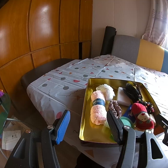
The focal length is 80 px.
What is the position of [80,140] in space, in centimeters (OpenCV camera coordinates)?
(-0.9, 12.1, 13.9)

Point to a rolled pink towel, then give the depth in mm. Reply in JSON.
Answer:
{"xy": [98, 108], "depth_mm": 226}

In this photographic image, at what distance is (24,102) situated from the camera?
26.78 inches

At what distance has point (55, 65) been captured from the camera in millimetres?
682

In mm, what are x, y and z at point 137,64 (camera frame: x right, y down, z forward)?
(700, -275, 850)

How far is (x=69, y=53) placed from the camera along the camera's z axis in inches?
42.21

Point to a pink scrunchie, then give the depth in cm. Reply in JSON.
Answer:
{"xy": [115, 108], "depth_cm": 25.7}

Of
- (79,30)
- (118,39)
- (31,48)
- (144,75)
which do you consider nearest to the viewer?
(144,75)

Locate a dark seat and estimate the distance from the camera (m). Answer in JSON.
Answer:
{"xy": [44, 72], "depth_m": 0.570}

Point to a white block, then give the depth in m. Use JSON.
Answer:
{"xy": [123, 98], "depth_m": 0.280}

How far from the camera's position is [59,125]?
0.078m

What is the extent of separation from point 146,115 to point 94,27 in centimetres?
159.3

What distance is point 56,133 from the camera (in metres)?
0.065

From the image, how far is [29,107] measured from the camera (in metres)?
0.738

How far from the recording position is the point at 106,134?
0.189m

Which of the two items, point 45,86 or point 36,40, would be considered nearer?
point 45,86

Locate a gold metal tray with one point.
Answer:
(85, 103)

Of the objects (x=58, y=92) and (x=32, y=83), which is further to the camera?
(x=32, y=83)

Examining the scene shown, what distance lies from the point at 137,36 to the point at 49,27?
1232 mm

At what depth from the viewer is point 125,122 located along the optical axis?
0.604 ft

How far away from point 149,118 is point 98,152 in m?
0.174

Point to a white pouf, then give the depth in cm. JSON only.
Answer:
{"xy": [106, 90], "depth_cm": 29.2}

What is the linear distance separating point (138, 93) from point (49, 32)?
0.954 m
